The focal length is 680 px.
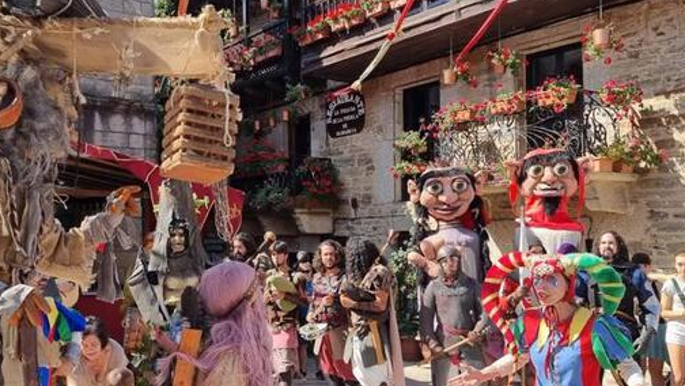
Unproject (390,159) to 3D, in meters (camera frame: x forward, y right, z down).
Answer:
(13.85, 0.94, -0.66)

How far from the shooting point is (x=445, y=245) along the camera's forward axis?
6166mm

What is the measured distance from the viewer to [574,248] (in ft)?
13.6

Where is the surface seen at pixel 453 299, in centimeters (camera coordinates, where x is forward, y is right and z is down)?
(607, 95, 93)

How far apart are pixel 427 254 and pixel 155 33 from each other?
13.6 feet

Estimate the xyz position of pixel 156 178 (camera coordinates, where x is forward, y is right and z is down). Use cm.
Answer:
(789, -220, -17)

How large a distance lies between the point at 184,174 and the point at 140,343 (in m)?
0.86

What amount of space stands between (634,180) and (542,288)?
7457 mm

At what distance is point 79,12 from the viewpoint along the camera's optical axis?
8.55 feet

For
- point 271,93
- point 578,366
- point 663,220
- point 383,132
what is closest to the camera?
point 578,366

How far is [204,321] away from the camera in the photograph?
10.0 feet

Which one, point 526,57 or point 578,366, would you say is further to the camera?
point 526,57

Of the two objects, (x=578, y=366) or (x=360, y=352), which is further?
(x=360, y=352)

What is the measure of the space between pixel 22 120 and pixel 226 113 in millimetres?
786

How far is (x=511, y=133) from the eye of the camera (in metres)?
11.3

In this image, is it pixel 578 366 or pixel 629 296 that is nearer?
pixel 578 366

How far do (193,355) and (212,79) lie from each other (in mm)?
1191

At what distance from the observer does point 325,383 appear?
866 centimetres

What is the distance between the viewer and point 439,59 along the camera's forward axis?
13161 mm

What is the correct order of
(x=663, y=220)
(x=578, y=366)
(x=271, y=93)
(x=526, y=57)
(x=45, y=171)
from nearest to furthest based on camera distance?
(x=45, y=171) → (x=578, y=366) → (x=663, y=220) → (x=526, y=57) → (x=271, y=93)

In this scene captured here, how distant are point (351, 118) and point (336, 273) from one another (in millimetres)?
8089

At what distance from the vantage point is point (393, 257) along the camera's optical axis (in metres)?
11.3

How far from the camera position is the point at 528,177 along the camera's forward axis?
178 inches
